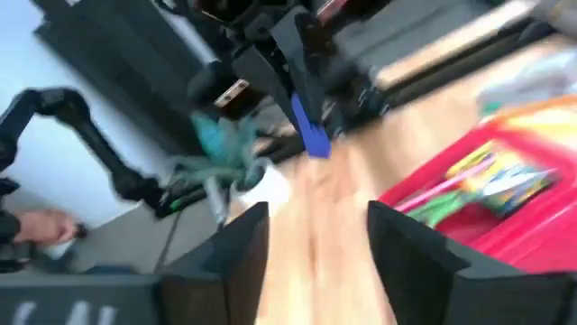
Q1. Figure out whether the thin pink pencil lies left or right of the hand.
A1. Right.

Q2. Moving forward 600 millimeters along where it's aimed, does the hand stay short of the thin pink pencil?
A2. No.

